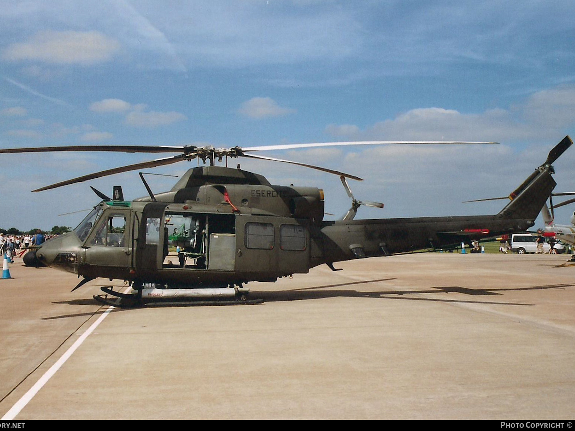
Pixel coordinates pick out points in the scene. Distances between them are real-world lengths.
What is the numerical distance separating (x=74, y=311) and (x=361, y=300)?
6.71m

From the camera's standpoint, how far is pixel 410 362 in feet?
20.9

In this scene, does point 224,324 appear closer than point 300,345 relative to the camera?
No

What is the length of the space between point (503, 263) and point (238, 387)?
2764 cm

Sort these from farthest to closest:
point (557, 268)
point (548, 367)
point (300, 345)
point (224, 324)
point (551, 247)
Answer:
point (551, 247), point (557, 268), point (224, 324), point (300, 345), point (548, 367)

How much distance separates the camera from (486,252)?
56.8 m

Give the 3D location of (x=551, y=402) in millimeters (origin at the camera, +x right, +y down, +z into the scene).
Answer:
(2447, 1734, 4761)

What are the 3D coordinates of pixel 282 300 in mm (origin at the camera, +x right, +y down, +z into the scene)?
(-134, 2136, 12726)

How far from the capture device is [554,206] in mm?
28441

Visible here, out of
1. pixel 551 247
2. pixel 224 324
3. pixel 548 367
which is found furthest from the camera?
pixel 551 247

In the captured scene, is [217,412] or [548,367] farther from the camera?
[548,367]

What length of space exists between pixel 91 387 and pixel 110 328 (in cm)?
369

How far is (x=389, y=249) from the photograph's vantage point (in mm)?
13734

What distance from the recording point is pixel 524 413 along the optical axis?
175 inches

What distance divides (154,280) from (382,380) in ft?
24.8

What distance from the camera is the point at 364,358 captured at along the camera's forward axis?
6.56 meters

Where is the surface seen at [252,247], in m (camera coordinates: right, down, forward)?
(-0.84, 0.76, 12.04)

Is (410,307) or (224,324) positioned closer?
(224,324)

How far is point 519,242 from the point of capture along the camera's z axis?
52582 mm

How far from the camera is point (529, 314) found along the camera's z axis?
34.8 feet

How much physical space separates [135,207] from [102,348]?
16.2ft

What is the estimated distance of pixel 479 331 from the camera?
27.6 feet

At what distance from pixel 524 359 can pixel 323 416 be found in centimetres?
342
